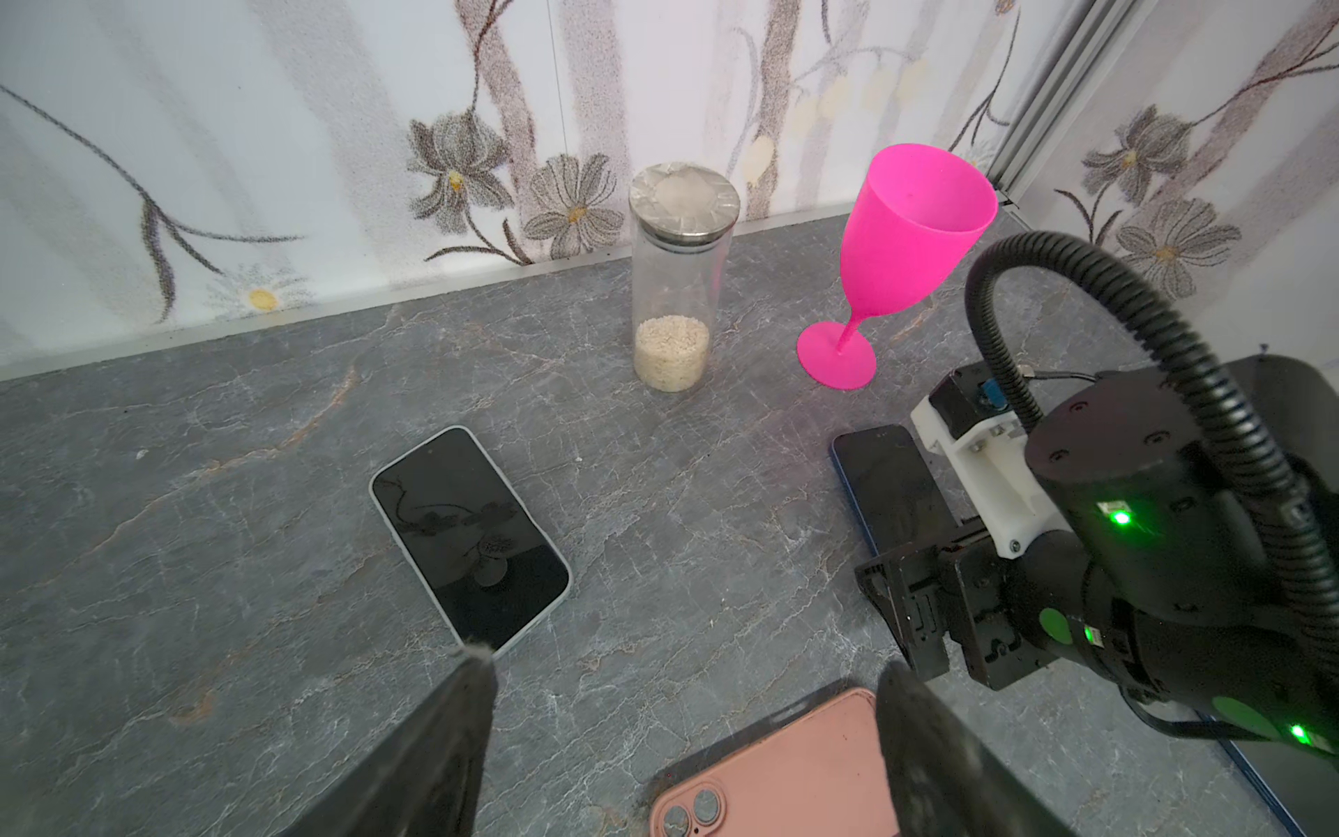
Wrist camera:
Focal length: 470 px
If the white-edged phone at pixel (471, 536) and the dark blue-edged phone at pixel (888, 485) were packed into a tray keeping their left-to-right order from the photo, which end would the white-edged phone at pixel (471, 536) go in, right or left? left
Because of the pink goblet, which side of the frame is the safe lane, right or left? left
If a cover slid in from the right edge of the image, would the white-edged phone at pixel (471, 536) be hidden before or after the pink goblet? after
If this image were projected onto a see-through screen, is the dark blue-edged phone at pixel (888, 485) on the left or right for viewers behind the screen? left
